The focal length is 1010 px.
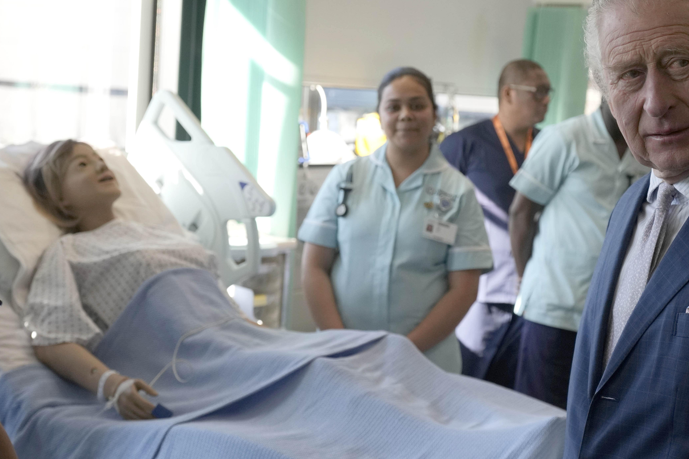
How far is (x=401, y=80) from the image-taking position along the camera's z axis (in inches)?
121

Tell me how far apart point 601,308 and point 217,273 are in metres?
1.92

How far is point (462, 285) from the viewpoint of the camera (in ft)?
10.1

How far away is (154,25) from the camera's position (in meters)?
4.90

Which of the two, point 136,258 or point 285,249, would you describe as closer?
point 136,258

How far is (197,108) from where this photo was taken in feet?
16.3

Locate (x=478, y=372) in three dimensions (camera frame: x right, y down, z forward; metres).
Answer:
(0.50, 0.53, 3.72)

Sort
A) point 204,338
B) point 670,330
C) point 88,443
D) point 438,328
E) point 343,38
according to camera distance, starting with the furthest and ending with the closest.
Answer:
point 343,38, point 438,328, point 204,338, point 88,443, point 670,330

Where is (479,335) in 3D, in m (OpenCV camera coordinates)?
(0.51, 0.40, 3.79)

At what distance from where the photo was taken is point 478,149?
4.20m

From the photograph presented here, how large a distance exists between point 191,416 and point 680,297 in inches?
51.5

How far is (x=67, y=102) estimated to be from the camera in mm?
4592

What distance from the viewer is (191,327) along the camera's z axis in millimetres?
2572

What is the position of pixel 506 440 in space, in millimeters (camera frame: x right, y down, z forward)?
(314, 409, 1934)

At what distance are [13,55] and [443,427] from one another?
297cm

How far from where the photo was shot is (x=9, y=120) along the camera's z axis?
4324 mm

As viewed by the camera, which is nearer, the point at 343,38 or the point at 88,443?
the point at 88,443

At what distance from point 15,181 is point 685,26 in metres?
2.22

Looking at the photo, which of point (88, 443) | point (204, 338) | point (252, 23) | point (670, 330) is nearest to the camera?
point (670, 330)

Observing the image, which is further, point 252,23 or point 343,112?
point 343,112

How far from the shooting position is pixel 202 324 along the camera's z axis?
2.60m

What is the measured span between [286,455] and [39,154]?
1.45 metres

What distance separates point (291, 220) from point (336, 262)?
1.43 meters
